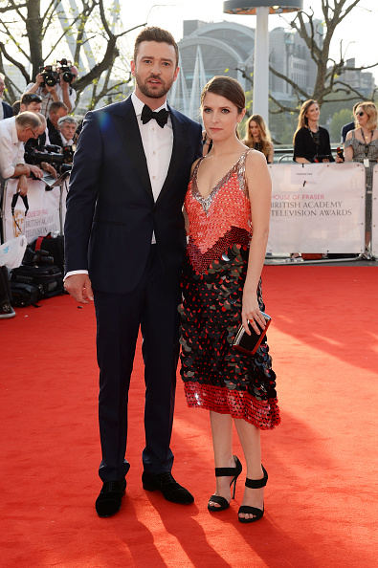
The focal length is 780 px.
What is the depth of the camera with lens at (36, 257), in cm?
859.4
